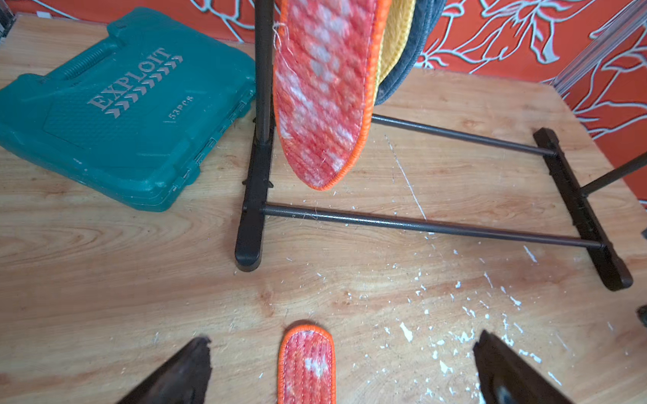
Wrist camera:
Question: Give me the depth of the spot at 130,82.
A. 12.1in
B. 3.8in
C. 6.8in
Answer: A. 12.1in

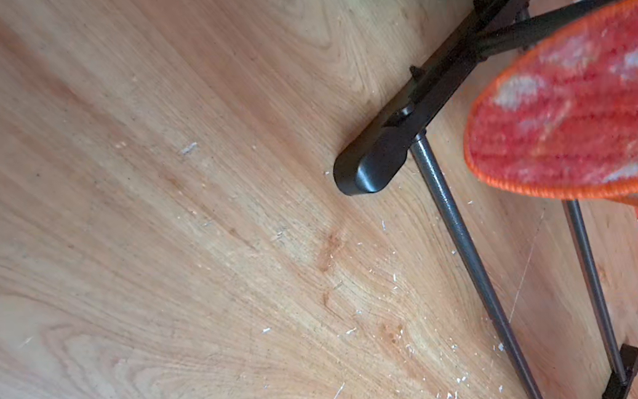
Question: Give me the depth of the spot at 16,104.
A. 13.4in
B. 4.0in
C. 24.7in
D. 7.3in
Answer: D. 7.3in

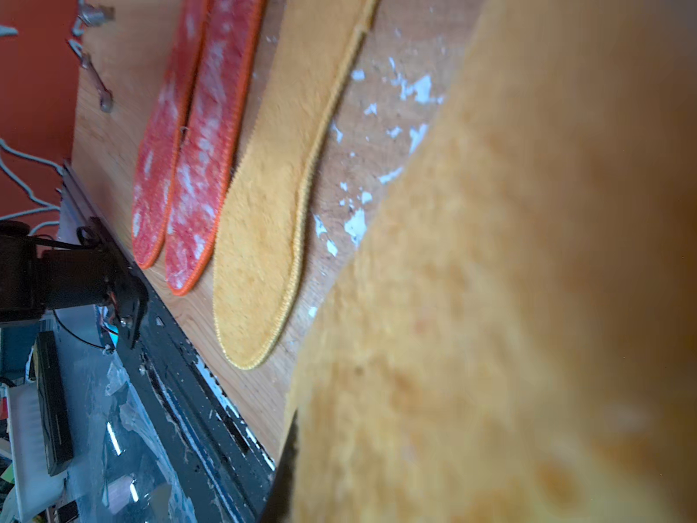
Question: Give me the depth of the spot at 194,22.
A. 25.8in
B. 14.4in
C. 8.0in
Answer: C. 8.0in

